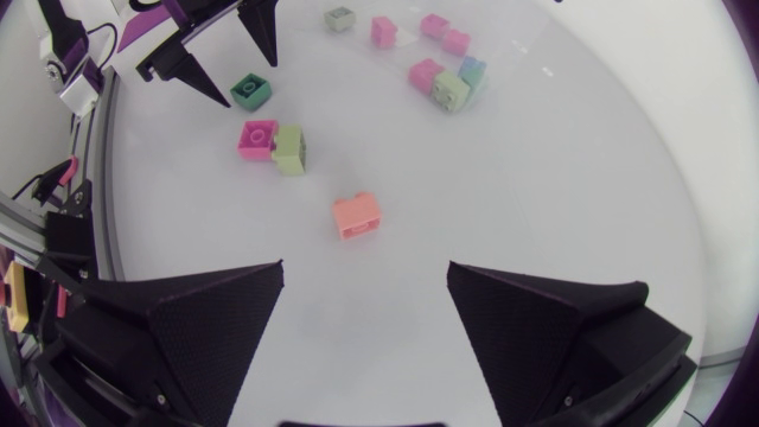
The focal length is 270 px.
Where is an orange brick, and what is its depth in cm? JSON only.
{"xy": [357, 218], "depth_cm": 19.2}
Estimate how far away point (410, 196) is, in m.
0.226
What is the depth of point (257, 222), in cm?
21.1
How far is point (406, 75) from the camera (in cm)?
28.2
